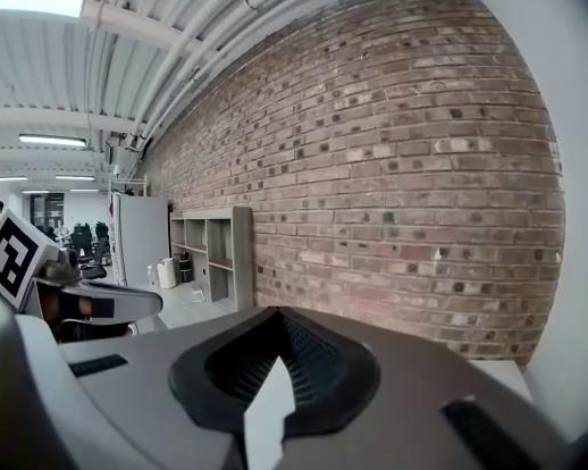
Any idea how far the point at (385, 177) is from the point at (352, 248) (millimetres)? 281 millimetres
Any idea how far the point at (412, 123) is from the point at (148, 212) (millimetres)? 2011 millimetres
Any idea how far the point at (215, 279) is from the point at (388, 310) (millimetres)? 933 millimetres
which of the point at (385, 177) and the point at (148, 212) does the camera see from farther away the point at (148, 212)
the depth at the point at (352, 248) (millimetres)? 643 millimetres
